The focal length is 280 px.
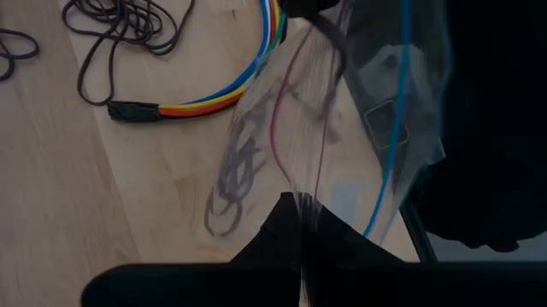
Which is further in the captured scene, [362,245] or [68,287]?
[68,287]

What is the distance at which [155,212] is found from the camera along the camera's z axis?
0.229 m

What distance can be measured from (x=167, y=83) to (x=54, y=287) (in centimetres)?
18.3

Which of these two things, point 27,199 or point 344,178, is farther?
point 344,178

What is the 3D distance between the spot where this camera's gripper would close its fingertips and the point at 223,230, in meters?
0.149

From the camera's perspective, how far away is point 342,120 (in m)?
0.298

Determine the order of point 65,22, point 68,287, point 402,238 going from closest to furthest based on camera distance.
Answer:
point 68,287, point 65,22, point 402,238

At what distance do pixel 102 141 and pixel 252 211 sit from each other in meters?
0.139

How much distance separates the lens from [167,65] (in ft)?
0.843

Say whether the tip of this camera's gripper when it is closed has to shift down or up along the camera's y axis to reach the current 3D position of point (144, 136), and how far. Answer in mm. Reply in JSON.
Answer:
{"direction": "up", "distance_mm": 36}

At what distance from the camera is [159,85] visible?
0.251 m

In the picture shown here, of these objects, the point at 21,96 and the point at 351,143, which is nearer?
the point at 21,96

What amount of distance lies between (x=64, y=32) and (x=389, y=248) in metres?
0.365

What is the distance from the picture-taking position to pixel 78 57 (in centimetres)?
23.6

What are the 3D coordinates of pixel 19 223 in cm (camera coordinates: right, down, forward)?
(-18.9, 5.0, 20.2)

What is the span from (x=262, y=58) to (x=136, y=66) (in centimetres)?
11.8

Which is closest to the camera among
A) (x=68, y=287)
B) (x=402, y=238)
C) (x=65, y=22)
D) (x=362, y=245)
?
(x=362, y=245)

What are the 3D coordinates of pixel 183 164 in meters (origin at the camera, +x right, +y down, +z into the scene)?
(-0.081, 0.007, 0.243)

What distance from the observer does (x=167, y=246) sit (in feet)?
0.741

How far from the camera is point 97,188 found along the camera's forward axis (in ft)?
0.722

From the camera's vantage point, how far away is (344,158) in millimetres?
289

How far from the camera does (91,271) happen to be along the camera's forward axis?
208 millimetres

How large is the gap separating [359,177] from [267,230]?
234 mm

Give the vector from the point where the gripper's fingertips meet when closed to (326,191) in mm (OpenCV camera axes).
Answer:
(41, 16, 166)

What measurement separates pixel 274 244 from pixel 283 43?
265 mm

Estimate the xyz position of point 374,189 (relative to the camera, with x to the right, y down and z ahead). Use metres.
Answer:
(0.105, 0.036, 0.292)

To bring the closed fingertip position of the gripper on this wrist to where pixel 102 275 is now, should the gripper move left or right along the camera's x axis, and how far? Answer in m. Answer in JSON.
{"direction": "left", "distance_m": 0.032}
